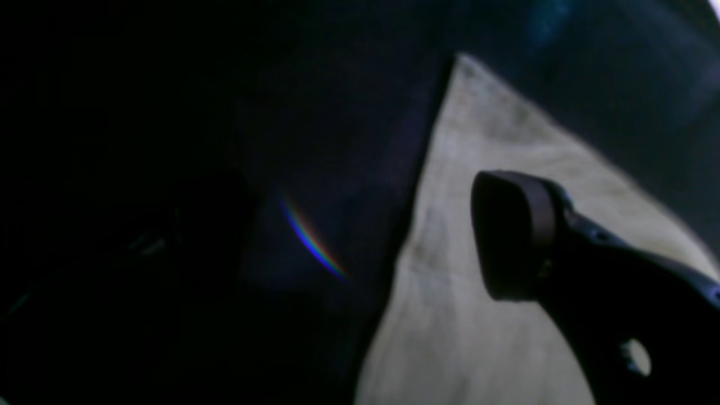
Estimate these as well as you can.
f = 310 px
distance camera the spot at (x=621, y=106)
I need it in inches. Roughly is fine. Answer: Its depth is about 9 in.
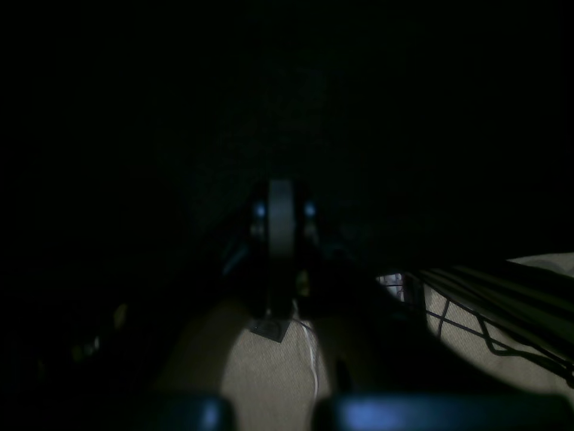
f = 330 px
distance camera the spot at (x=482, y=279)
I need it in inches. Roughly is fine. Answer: Its depth is about 15 in.
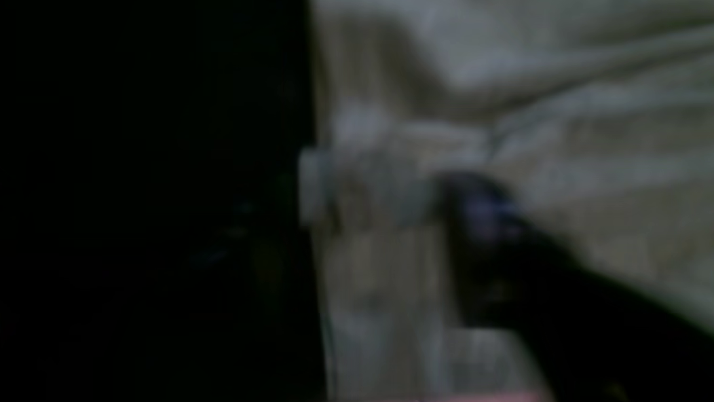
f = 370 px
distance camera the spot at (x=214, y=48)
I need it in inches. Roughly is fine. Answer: Its depth is about 6 in.
